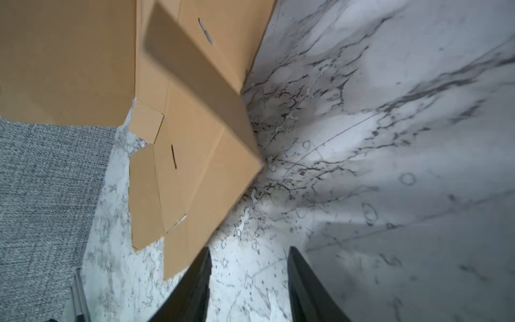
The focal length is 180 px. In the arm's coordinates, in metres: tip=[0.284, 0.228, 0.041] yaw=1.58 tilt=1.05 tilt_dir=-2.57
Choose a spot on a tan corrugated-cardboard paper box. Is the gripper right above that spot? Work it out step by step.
Tan corrugated-cardboard paper box: at (86, 55)
Where the gripper would land: (283, 254)
Gap right in the image ≈ -0.167 m
Gap up in the image ≈ 0.182 m
Image right, in the arm's axes = (cos(yaw), sin(yaw)) = (cos(1.58), sin(1.58)) = (-0.009, 1.000)
Image up, in the arm's axes = (-sin(yaw), cos(yaw)) = (-1.000, -0.009)
Move = gap right × image right + gap up × image up = -0.167 × (-0.009, 1.000) + 0.182 × (-1.000, -0.009) = (-0.180, -0.169) m
Goal = tip + move = (0.284, 0.228) + (-0.180, -0.169) = (0.104, 0.059) m
Distance to move = √((-0.180)² + (-0.169)²) = 0.247 m
Lined up (within 0.02 m)? 0.247 ≥ 0.02, so no
